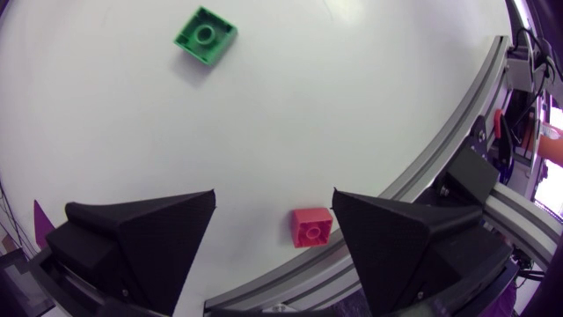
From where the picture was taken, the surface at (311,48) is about 14.1 cm away.
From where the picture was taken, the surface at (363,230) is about 7.2 cm away.
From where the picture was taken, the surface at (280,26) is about 13.4 cm away.
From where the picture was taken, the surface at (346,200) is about 9.3 cm away.
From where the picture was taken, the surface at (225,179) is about 16.2 cm away.
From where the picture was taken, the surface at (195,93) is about 14.1 cm away.
